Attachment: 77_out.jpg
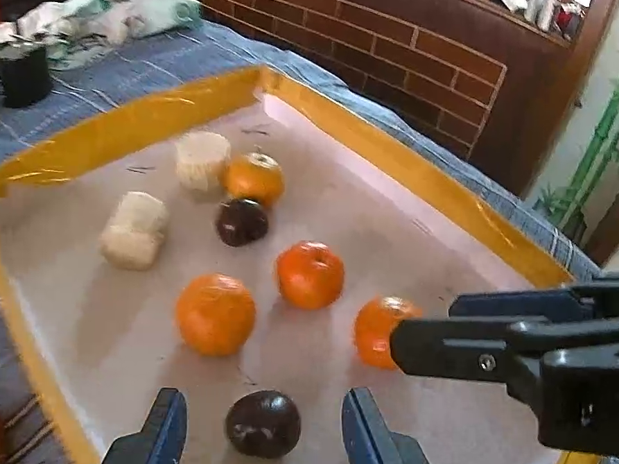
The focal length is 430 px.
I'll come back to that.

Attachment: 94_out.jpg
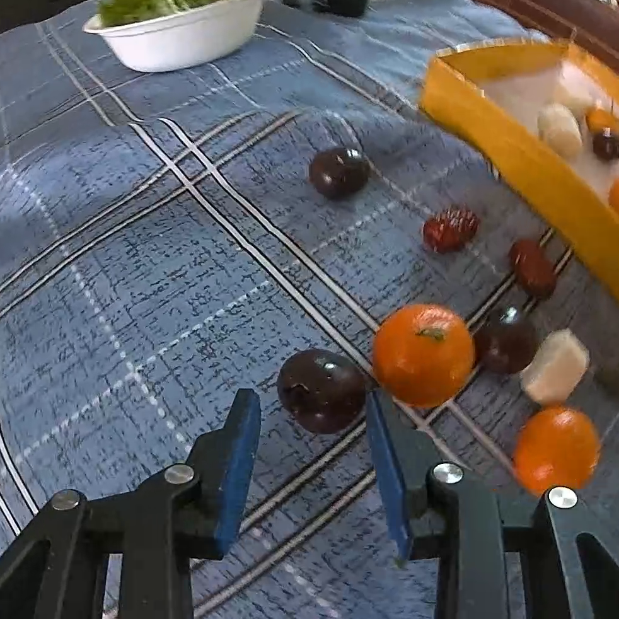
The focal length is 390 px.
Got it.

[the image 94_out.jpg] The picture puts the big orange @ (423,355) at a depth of twelve centimetres.
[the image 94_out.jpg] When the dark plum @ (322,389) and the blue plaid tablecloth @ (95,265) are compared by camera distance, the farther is the blue plaid tablecloth.
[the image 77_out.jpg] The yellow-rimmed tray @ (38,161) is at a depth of twenty-three centimetres.
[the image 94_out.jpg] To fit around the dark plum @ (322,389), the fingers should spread three centimetres.
